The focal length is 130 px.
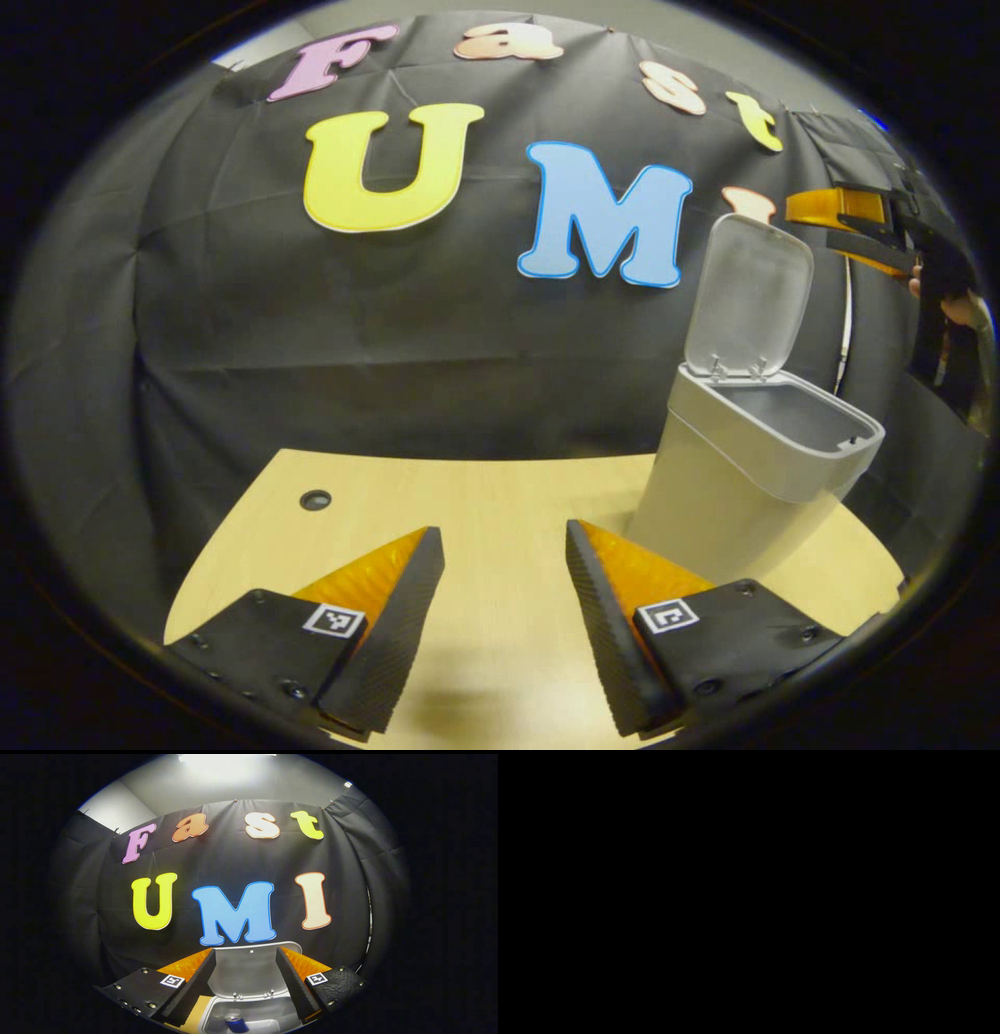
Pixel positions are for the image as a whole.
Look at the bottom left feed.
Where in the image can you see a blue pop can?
(237, 1024)

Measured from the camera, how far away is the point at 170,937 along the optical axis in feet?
1.506

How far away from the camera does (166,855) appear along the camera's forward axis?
0.500 m

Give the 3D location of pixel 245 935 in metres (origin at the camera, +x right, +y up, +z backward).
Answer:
(-0.008, -0.181, -0.489)

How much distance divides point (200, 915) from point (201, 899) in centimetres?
7.8

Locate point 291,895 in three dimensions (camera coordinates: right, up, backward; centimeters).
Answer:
(18.9, 0.9, -51.5)

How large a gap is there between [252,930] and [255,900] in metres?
0.140

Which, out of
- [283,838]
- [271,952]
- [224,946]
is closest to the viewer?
[271,952]

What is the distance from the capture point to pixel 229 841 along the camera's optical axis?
1.760ft

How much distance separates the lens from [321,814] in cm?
57.9

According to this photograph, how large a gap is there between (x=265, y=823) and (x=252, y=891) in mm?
432

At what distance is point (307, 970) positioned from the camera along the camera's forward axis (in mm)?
85

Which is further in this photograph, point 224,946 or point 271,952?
point 224,946

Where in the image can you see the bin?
[272, 1014]

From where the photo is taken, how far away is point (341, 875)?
521 mm

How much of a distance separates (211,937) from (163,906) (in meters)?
0.266

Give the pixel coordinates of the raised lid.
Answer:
(249,972)

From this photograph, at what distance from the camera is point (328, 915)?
19.99 inches

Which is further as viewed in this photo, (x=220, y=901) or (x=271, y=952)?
(x=220, y=901)

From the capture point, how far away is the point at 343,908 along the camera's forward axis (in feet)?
1.648
